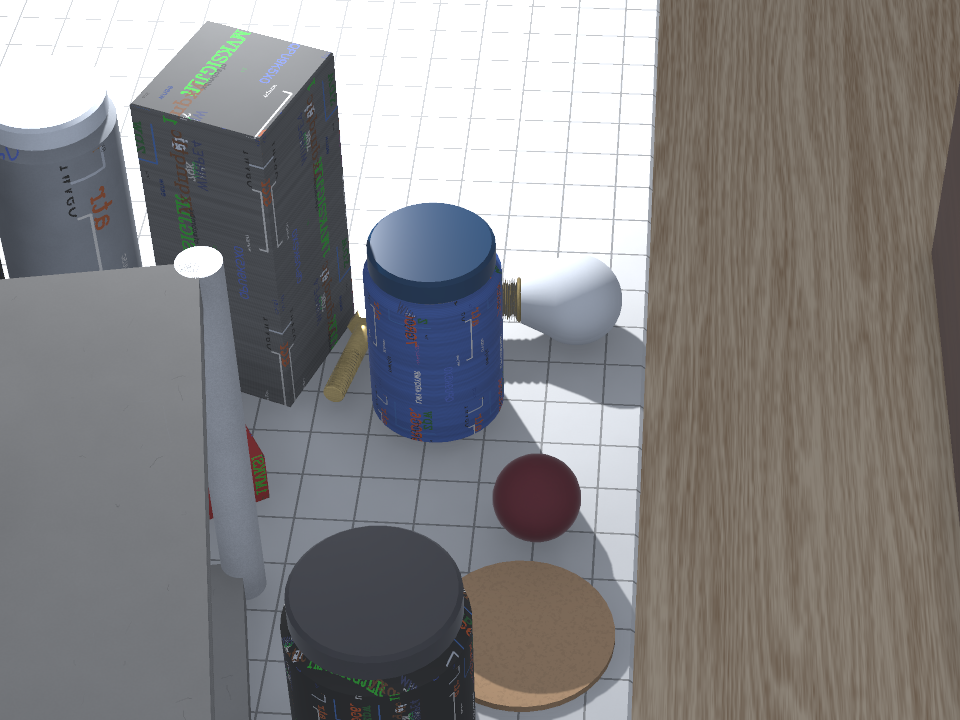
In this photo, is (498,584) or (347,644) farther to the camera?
(498,584)

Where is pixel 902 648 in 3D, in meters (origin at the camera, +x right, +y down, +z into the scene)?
(0.370, 0.253, 1.897)

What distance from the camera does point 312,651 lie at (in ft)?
2.937

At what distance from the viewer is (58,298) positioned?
92.0cm

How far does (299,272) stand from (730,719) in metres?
0.852

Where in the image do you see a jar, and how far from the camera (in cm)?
(434, 322), 108.4 cm

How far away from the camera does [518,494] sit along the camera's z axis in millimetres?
1071

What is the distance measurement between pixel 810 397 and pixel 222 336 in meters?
1.249

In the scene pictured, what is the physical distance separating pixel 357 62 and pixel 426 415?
353 mm

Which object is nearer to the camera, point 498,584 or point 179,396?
point 179,396

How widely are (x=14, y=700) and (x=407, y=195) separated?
0.591 meters

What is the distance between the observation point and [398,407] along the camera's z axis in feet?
3.721

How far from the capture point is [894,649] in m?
1.897

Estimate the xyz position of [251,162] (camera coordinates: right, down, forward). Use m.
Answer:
(-0.112, -0.097, 1.059)

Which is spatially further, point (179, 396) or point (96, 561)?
point (179, 396)

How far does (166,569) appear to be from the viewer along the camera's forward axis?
0.809m

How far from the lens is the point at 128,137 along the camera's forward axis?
134.8cm

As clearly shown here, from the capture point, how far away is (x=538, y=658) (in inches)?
40.98

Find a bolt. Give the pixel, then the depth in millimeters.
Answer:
[348,359], 1179 millimeters
